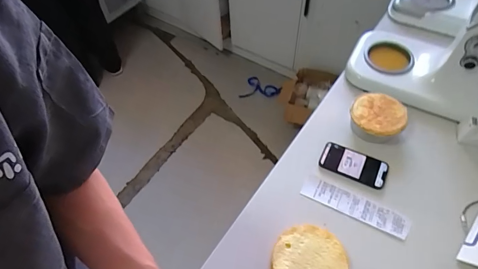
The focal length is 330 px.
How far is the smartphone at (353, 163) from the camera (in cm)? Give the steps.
Edges: (321, 153), (386, 178)
Actual size parallel to the image plane ≈ 16.0 cm
Apparent size = √((386 − 321)² + (178 − 153)²) = 70 px
Distance = focal length × actual size ÷ apparent size = 330 × 16.0 ÷ 70 = 75.4 cm
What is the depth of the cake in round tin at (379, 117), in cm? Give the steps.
Edges: (350, 117), (408, 117)
Actual size parallel to the image plane ≈ 14.3 cm
Apparent size = 408 − 350 = 58 px
Distance = focal length × actual size ÷ apparent size = 330 × 14.3 ÷ 58 = 81.4 cm
